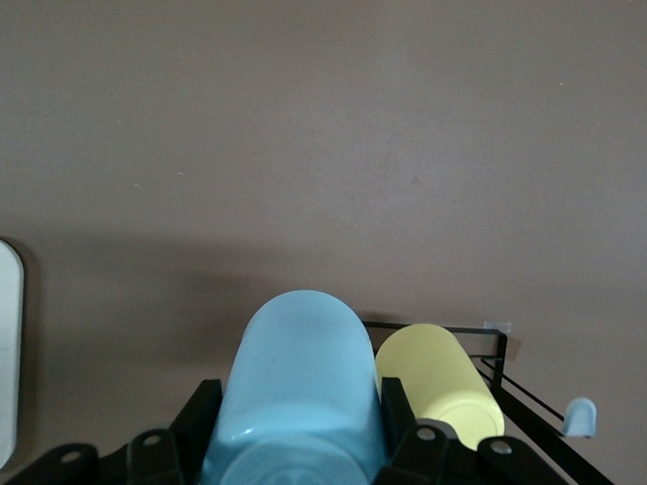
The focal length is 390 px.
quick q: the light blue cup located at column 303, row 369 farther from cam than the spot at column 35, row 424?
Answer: Nope
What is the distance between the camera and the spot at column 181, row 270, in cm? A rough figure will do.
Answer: Around 36 cm
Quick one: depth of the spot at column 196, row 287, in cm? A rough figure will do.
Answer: Around 37 cm
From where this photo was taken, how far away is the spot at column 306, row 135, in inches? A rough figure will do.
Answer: Around 14 in
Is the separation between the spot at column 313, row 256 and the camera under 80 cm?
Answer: Yep
